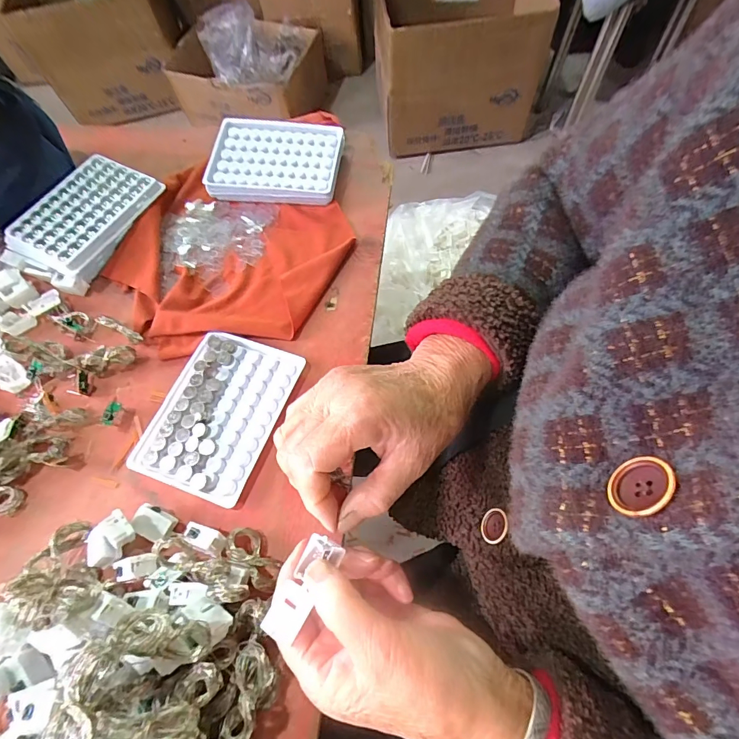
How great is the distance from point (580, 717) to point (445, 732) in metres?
0.063

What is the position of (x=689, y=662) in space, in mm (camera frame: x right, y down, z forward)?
(120, 110, 146)

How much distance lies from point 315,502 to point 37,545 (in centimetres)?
24.2

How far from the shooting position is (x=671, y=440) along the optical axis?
14.7cm

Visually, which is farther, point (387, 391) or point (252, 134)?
point (252, 134)

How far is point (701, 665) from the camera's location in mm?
145

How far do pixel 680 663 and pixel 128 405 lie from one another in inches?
14.98

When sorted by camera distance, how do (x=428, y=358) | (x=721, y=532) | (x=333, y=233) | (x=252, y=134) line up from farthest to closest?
(x=252, y=134) → (x=333, y=233) → (x=428, y=358) → (x=721, y=532)

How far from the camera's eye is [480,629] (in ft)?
0.958

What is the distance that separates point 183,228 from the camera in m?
0.426

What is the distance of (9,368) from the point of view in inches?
14.10

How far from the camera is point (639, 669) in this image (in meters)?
0.155

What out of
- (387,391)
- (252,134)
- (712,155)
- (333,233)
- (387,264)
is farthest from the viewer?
(387,264)

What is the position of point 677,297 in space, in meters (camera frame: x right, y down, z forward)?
(0.116, -0.027, 0.156)

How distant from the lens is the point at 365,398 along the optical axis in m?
0.215

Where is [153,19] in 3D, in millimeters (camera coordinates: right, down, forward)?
(-631, -1017, 1275)

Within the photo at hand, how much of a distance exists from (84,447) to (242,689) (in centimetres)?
22.3

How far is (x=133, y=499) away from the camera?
11.98 inches

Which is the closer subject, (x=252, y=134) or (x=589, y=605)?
(x=589, y=605)

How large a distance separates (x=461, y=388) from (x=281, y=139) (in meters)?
0.356

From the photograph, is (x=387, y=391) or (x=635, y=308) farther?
(x=387, y=391)

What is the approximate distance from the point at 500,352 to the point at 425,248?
0.632 metres

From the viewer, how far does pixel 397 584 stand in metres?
0.225
